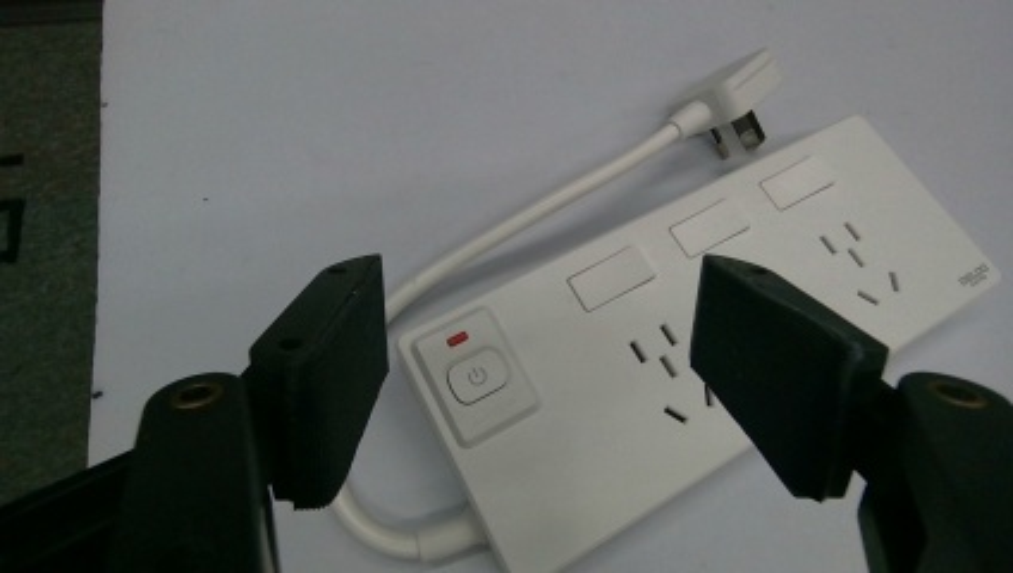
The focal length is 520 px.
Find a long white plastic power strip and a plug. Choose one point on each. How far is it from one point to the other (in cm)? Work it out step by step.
Long white plastic power strip: pixel (581, 423), depth ≈ 16.5 cm
Plug: pixel (727, 96), depth ≈ 20.4 cm
Difference in the image plane ≈ 13.4 cm
Depth difference = 20.4 - 16.5 = 3.9 cm
Straight-line distance = sqrt(difference in the image plane^2 + depth difference^2) = sqrt(13.4^2 + 3.9^2) = 14.0 cm
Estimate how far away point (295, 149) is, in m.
0.220
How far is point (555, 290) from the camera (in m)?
0.180
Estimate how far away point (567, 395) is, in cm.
16.8
